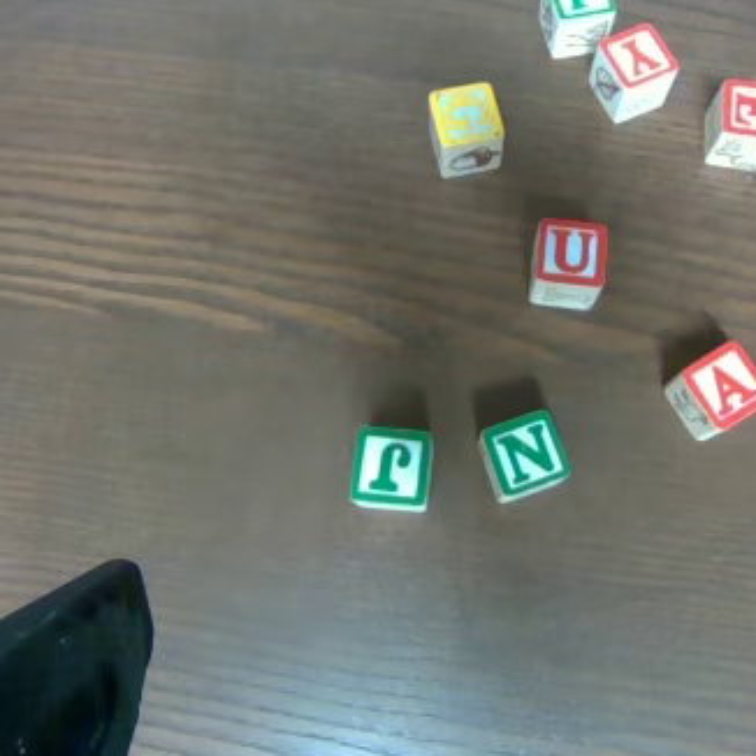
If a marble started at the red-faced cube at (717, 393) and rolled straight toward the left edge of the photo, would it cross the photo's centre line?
yes

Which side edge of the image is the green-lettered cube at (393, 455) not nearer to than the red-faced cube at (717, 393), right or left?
right

